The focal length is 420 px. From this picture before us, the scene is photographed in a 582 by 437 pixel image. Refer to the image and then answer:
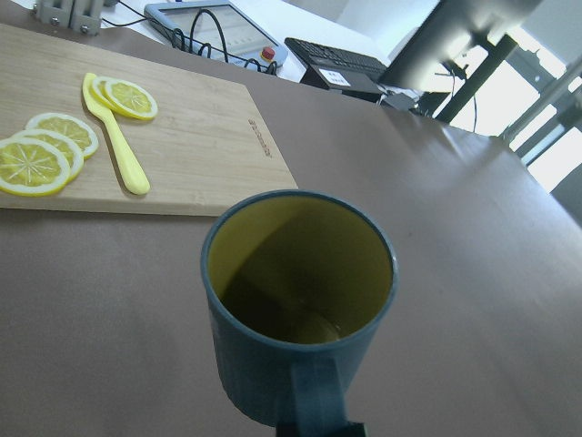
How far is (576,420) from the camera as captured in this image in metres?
0.544

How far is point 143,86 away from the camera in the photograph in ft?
1.598

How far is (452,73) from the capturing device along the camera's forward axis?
3.470ft

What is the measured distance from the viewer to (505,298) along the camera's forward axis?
65.6cm

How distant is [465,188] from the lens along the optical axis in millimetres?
865

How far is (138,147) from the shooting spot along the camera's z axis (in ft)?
1.367

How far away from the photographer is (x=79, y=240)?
33.9 centimetres

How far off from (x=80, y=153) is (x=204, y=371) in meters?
0.211

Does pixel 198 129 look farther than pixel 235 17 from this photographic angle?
No

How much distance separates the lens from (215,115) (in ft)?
1.735

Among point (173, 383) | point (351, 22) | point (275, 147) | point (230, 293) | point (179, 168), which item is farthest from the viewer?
point (351, 22)

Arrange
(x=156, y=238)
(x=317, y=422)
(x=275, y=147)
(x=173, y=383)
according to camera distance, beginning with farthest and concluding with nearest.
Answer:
(x=275, y=147), (x=156, y=238), (x=173, y=383), (x=317, y=422)

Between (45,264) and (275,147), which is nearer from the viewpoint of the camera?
(45,264)

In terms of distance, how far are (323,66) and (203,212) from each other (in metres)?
0.811

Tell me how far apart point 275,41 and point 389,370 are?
33.75 inches

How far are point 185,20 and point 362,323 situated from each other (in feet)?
2.802

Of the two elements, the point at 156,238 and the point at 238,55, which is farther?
the point at 238,55

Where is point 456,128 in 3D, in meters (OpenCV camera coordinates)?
(0.437, -0.244, 1.123)

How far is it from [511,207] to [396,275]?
904 millimetres

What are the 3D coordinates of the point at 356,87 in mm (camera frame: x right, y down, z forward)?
(156, -321, 1022)

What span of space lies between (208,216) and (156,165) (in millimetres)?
71

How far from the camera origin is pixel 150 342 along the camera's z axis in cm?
31.5

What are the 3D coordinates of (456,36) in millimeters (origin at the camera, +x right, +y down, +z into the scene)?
(364, -407, 933)
